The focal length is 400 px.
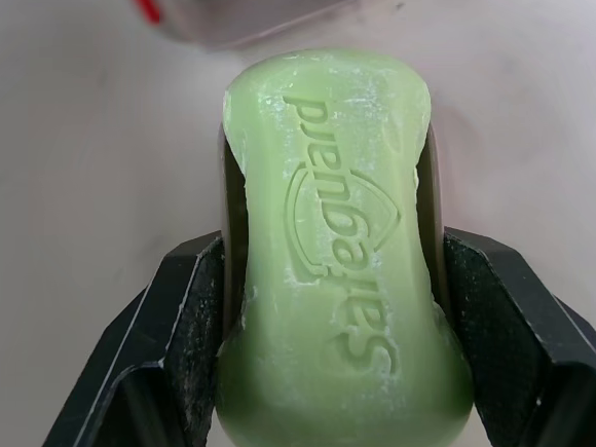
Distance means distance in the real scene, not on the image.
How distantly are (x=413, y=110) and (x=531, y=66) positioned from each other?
6.2 cm

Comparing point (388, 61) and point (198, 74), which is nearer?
point (388, 61)

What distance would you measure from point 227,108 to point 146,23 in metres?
0.06

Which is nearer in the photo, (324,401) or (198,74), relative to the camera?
(324,401)

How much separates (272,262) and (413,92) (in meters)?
0.05

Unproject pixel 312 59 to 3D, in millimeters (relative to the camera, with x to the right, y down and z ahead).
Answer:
(3, -37, 89)

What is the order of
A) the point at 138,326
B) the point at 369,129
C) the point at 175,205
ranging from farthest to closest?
the point at 175,205 > the point at 369,129 > the point at 138,326

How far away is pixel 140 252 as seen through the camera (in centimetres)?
10.3

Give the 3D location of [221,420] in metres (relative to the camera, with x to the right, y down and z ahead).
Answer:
(-0.014, 0.037, 0.074)

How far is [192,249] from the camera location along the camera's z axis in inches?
3.19

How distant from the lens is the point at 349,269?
0.07 metres

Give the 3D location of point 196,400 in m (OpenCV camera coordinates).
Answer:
(-0.017, 0.030, 0.067)

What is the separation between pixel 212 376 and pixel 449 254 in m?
0.06

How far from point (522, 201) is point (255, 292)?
7.8 cm

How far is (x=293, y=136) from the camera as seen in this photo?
8.1 cm

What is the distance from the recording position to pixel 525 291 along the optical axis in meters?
0.07

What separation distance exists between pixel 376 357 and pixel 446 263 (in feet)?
0.10

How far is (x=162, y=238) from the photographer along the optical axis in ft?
0.34

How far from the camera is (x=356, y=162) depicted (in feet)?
0.26

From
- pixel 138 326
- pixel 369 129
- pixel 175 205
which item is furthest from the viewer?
pixel 175 205

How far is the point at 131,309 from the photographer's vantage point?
0.212 ft

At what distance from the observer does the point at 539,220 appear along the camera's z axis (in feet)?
0.35

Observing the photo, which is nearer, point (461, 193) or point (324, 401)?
point (324, 401)
